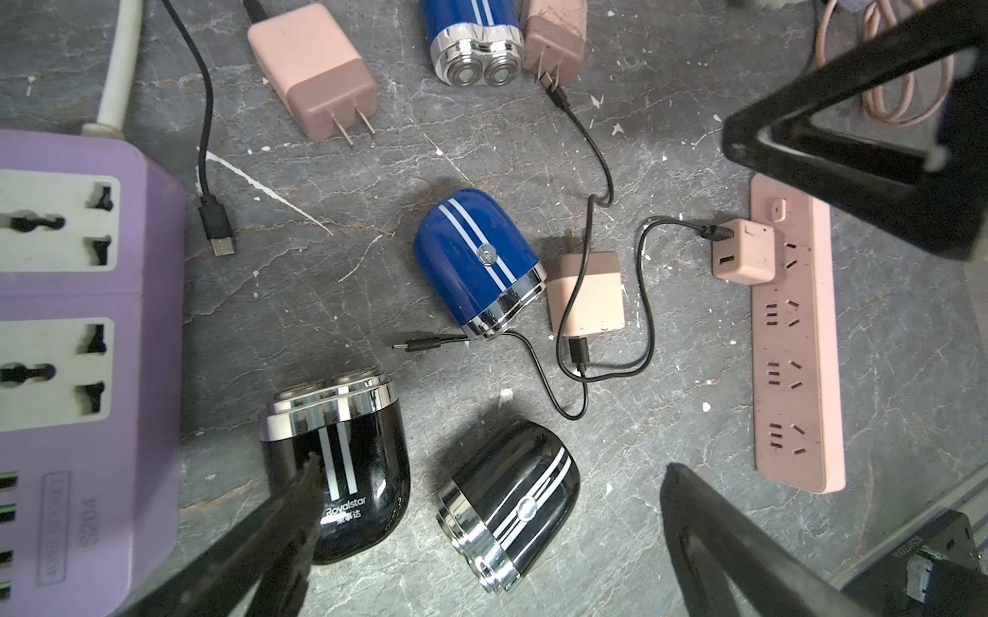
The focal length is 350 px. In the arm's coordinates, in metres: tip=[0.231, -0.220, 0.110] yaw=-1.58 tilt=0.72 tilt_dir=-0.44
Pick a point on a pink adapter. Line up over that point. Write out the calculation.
Pink adapter: pixel (588, 294)
Where the gripper would land: (428, 426)
Gap right in the image ≈ 0.085 m
Gap up in the image ≈ 0.069 m
Image right, in the arm's axes = (cos(yaw), sin(yaw)) = (cos(-1.58), sin(-1.58)) = (-0.009, -1.000)
Image up, in the arm's axes = (-sin(yaw), cos(yaw)) = (1.000, -0.009)
Move = gap right · image right + gap up · image up = 0.085 · (-0.009, -1.000) + 0.069 · (1.000, -0.009) = (0.068, -0.086) m
Target = tip + move = (0.231, -0.220) + (0.068, -0.086) = (0.299, -0.306) m
Distance to move = √(0.068² + (-0.086)²) = 0.110 m
Lined up to begin with (within 0.02 m)? 0.110 ≥ 0.02, so no
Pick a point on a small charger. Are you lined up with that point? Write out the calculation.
Small charger: pixel (746, 253)
Where the gripper would land: (428, 426)
Gap right in the image ≈ 0.220 m
Gap up in the image ≈ 0.103 m
Image right, in the arm's axes = (cos(yaw), sin(yaw)) = (cos(-1.58), sin(-1.58)) = (-0.009, -1.000)
Image up, in the arm's axes = (-sin(yaw), cos(yaw)) = (1.000, -0.009)
Move = gap right · image right + gap up · image up = 0.220 · (-0.009, -1.000) + 0.103 · (1.000, -0.009) = (0.101, -0.221) m
Target = tip + move = (0.231, -0.220) + (0.101, -0.221) = (0.332, -0.441) m
Distance to move = √(0.101² + (-0.221)²) = 0.243 m
Lined up (within 0.02 m)? 0.243 ≥ 0.02, so no
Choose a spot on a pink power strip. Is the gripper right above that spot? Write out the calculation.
Pink power strip: pixel (791, 374)
Where the gripper would land: (428, 426)
Gap right in the image ≈ 0.257 m
Gap up in the image ≈ 0.023 m
Image right, in the arm's axes = (cos(yaw), sin(yaw)) = (cos(-1.58), sin(-1.58)) = (-0.009, -1.000)
Image up, in the arm's axes = (-sin(yaw), cos(yaw)) = (1.000, -0.009)
Move = gap right · image right + gap up · image up = 0.257 · (-0.009, -1.000) + 0.023 · (1.000, -0.009) = (0.021, -0.257) m
Target = tip + move = (0.231, -0.220) + (0.021, -0.257) = (0.252, -0.477) m
Distance to move = √(0.021² + (-0.257)²) = 0.258 m
Lined up (within 0.02 m)? 0.258 ≥ 0.02, so no
